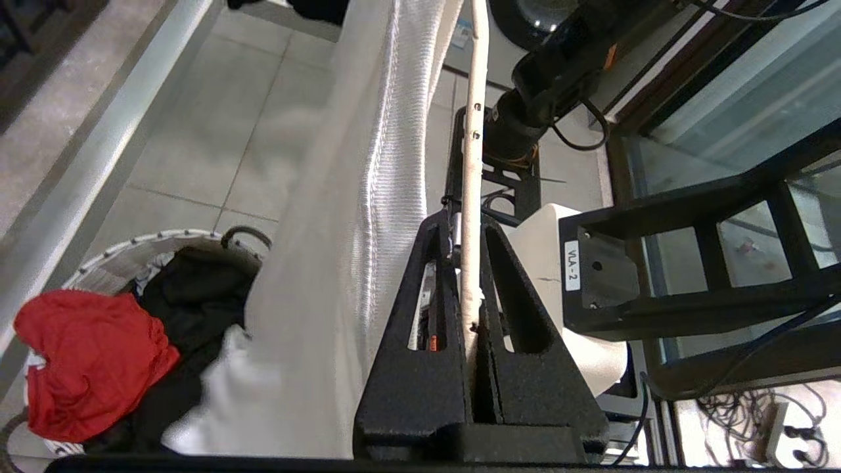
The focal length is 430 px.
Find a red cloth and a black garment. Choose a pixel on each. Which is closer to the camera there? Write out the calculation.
Red cloth: at (100, 340), depth ≈ 58.9 cm
Black garment: at (194, 296), depth ≈ 69.5 cm
Comparison: 58.9 < 69.5
Answer: red cloth
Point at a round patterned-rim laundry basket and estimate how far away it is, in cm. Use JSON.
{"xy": [103, 276], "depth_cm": 69.6}
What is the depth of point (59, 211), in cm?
87.2
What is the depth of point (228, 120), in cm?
127.9
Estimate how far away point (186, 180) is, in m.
1.153
